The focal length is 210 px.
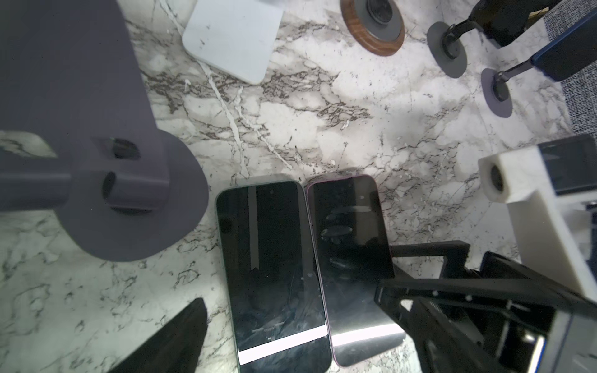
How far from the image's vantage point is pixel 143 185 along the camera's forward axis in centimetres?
9.8

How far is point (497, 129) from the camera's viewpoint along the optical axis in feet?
1.096

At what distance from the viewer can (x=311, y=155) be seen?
0.199 meters

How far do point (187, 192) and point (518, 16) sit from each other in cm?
40.0

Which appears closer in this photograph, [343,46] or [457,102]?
[343,46]

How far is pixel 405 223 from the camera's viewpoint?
8.99 inches

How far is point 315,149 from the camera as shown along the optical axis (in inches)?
7.94

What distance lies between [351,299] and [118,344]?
16.4 centimetres

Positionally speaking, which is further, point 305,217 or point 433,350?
point 305,217

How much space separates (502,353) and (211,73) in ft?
0.844

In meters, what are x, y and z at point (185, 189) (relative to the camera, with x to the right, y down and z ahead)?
(-0.090, -0.002, 0.153)

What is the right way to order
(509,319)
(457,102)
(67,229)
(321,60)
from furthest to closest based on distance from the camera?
1. (457,102)
2. (321,60)
3. (67,229)
4. (509,319)

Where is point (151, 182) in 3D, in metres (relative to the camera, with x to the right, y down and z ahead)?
(-0.074, -0.004, 0.099)

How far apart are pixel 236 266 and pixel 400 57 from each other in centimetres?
29.9

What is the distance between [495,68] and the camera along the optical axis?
1.189 feet

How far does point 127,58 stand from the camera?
5.9cm

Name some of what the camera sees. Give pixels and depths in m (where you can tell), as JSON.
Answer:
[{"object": "purple-cased phone", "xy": [352, 258], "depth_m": 0.187}, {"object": "dark green-edged phone", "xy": [271, 258], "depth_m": 0.160}, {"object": "empty purple-based stand", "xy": [129, 210]}]

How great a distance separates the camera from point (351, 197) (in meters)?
0.195
